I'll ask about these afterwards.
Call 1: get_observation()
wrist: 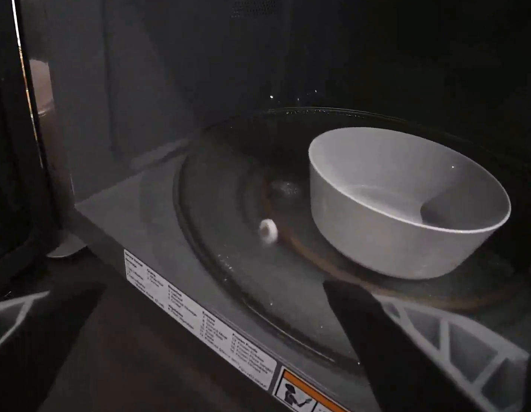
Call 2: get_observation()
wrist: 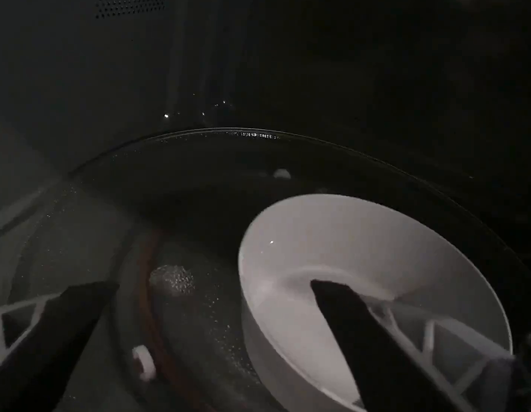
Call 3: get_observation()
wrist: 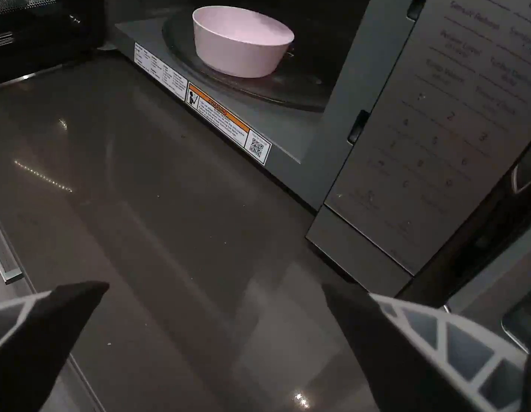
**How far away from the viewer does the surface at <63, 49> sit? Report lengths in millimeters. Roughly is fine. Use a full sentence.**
The surface at <63, 49> has a depth from the camera of 421mm.

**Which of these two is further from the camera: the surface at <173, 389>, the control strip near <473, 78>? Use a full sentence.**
Checking the surface at <173, 389> against the control strip near <473, 78>, the farther from the camera turns out to be the surface at <173, 389>.

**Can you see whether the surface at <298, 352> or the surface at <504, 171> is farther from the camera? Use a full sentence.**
Looking at the surface at <298, 352> and the surface at <504, 171>, the one further back is the surface at <298, 352>.

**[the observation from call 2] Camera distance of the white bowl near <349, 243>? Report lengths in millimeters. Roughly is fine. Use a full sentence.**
Along the camera's viewing axis, the white bowl near <349, 243> is 208mm out.

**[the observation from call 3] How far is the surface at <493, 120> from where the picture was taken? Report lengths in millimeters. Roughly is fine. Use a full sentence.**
From where the picture was taken, the surface at <493, 120> is about 191mm away.

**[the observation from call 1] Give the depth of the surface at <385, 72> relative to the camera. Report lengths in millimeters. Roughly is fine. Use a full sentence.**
Relative to the camera, the surface at <385, 72> sits at a depth of 416mm.

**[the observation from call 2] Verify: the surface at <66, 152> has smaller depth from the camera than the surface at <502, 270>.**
Yes.

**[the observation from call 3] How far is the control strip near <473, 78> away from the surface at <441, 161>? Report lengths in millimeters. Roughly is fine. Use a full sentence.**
The straight-line distance between the control strip near <473, 78> and the surface at <441, 161> is 51mm.

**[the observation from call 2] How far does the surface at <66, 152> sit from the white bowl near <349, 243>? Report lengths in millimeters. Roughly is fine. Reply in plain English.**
Straight-line distance, the white bowl near <349, 243> to the surface at <66, 152>: 187mm.

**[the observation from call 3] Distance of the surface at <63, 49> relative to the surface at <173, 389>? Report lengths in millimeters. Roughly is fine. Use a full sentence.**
A string stretched from the surface at <173, 389> to the surface at <63, 49> would measure 429mm.

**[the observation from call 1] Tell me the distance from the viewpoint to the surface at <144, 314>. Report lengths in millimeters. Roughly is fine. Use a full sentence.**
The camera depth at the surface at <144, 314> is 231mm.

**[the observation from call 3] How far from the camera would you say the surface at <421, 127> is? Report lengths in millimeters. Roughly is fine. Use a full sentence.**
The camera sees the surface at <421, 127> at a depth of 219mm.

